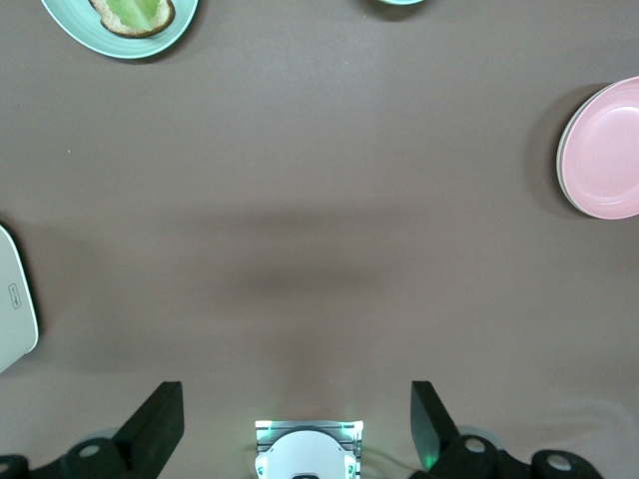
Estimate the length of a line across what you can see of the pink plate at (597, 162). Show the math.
Real size ≈ 17.7 cm
Edge pixels: (598, 94), (598, 217)
Size in the image = 217 - 94 = 123 px
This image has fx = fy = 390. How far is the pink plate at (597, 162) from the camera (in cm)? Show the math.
Distance = focal length · real size / size in the image = 390 · 17.7 / 123 = 56.1 cm
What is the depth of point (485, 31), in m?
0.513
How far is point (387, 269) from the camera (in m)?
0.613
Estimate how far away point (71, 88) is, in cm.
51.6
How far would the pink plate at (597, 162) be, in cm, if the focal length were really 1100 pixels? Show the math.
Distance = focal length · real size / size in the image = 1100 · 17.7 / 123 = 158.3 cm
